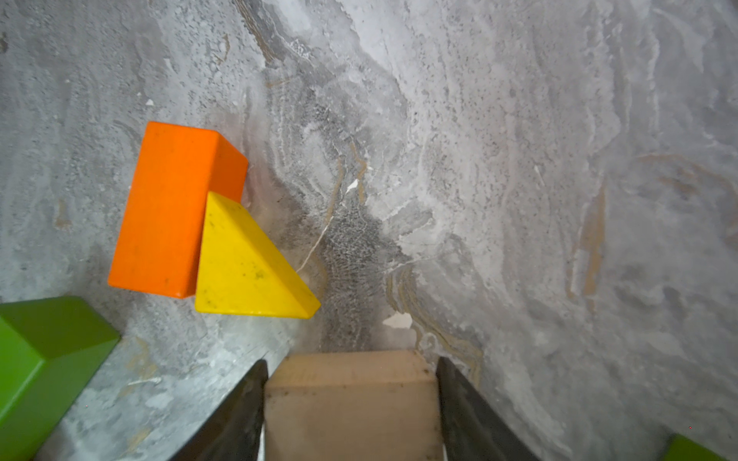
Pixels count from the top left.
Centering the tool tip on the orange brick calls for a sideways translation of 6.9 cm left.
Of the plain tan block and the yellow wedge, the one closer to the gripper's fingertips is the plain tan block.
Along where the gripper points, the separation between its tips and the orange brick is 2.3 cm.
